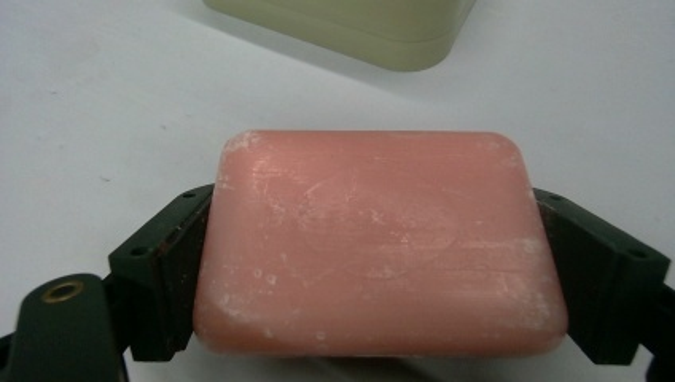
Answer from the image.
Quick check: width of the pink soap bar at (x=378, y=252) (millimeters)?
48 mm
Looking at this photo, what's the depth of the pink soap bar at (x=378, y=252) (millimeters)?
69 mm
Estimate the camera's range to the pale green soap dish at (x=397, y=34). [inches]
4.9 in
